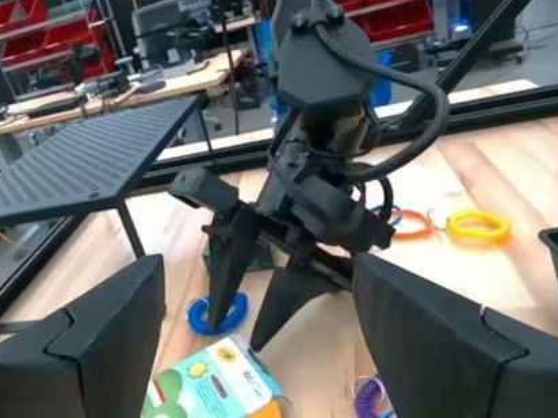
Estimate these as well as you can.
> How far vertically does the box at <213, 394> sit from the gripper's forward line, in the gripper's own frame? Answer in centimetres. Tell me briefly.
The box at <213, 394> is 17 cm down.
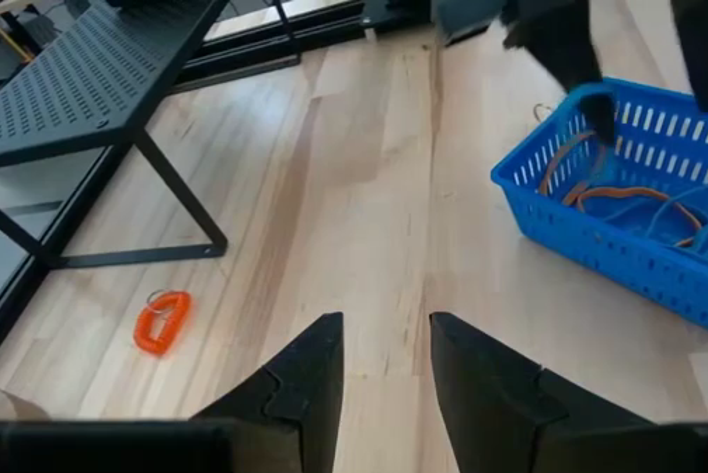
> How far vertically does the blue tray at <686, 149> sit from the gripper's forward line, in the gripper's own frame? Answer in centimetres. Tell me briefly.
The blue tray is 2 cm up.
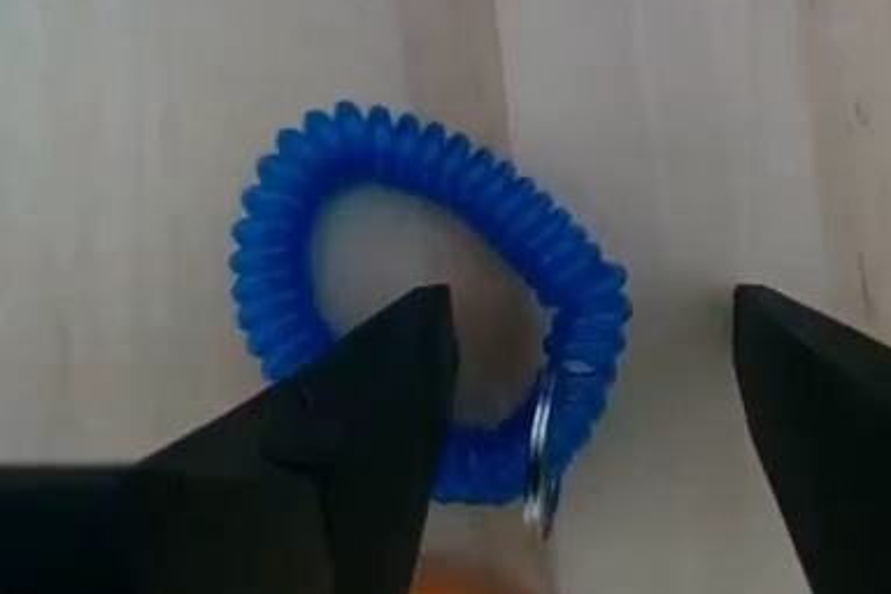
> How far vertically does the blue coil at <352, 147> sit from the gripper's forward line, in the gripper's own frame? Answer in centimetres. Tell me briefly.
The blue coil at <352, 147> is 3 cm up.
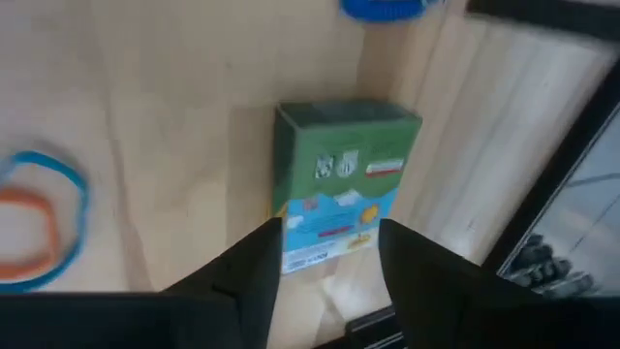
> How far vertically does the small printed box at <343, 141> sit from the gripper's forward line, in the gripper's own frame? Answer in centimetres. Tell me briefly.
The small printed box is 2 cm up.
